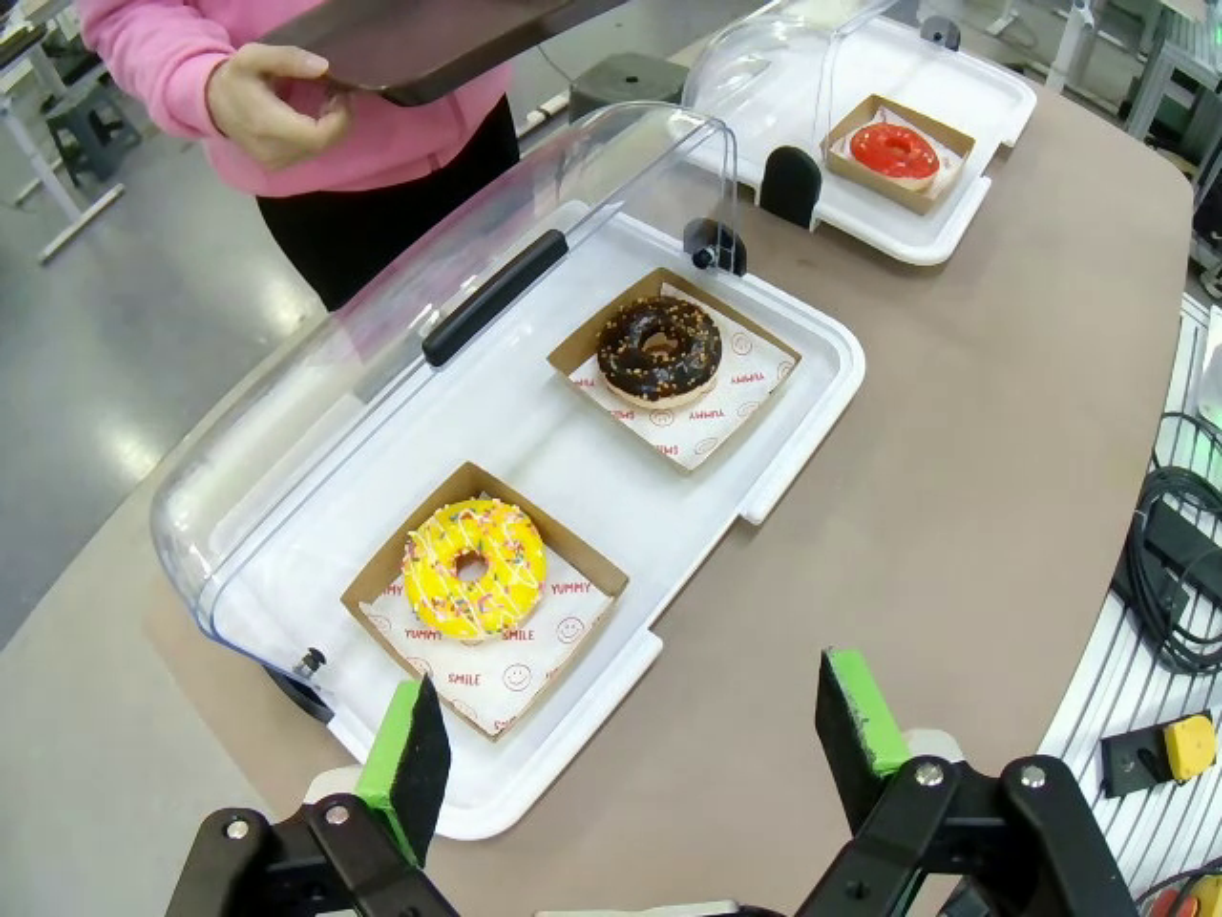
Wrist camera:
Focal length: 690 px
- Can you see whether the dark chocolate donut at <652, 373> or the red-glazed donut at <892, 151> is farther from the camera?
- the red-glazed donut
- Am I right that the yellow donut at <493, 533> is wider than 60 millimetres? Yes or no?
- yes
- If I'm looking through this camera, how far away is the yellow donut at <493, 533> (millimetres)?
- about 433 millimetres
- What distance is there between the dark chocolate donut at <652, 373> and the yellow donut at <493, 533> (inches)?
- about 6.3 inches
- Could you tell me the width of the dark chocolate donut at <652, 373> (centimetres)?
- about 9.0 centimetres
